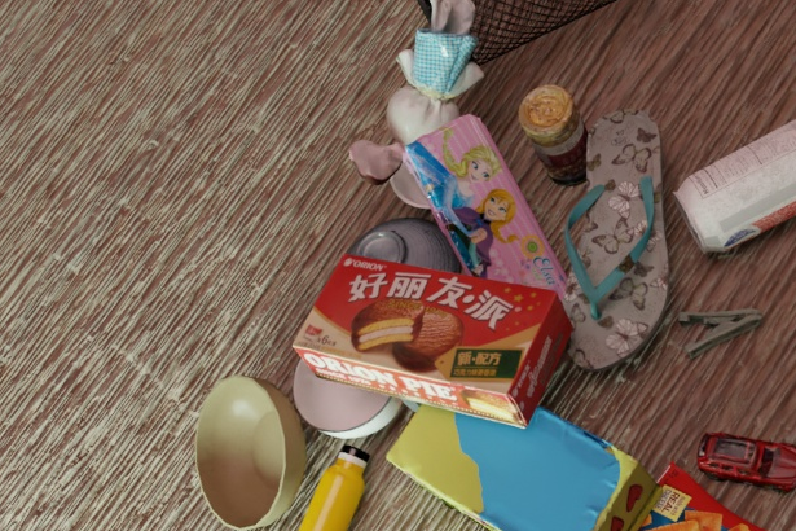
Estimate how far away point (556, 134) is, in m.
1.148
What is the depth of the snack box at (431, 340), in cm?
108.5
